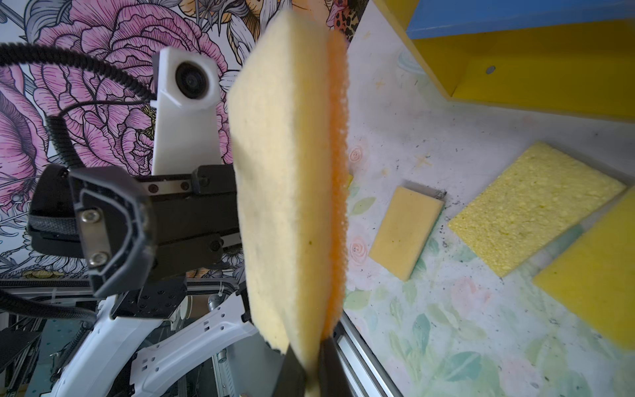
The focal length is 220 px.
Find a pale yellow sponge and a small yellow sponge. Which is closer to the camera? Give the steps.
Pale yellow sponge: pixel (413, 211), depth ≈ 31.8 cm
Small yellow sponge: pixel (550, 191), depth ≈ 22.2 cm
Depths: 22.2 < 31.8
Answer: small yellow sponge
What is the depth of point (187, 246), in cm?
15.2
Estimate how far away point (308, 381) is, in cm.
6.7
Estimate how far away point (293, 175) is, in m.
0.067
